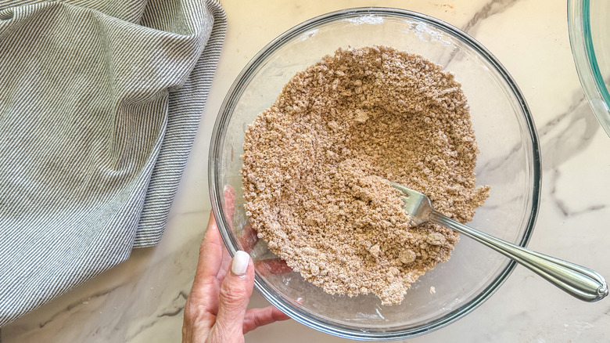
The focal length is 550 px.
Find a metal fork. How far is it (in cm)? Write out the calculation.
Location: (525, 256)
Opposite edges: (392, 184), (606, 294)
Span in pixels = √((606 − 392)² + (294 − 184)²) = 241 px
True span ≈ 15.5 cm
Depth = focal length × true span / span in pixels = 550 × 15.5 / 241 = 35.4 cm
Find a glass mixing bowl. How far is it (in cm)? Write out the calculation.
Location: (490, 170)
Opposite edges: (305, 22), (471, 308)
Span in pixels = √((471 − 305)² + (308 − 22)²) = 331 px
True span ≈ 25.3 cm
Depth = focal length × true span / span in pixels = 550 × 25.3 / 331 = 42.0 cm
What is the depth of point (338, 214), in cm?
41.5
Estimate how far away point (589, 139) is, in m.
0.44
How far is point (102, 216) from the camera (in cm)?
43.7
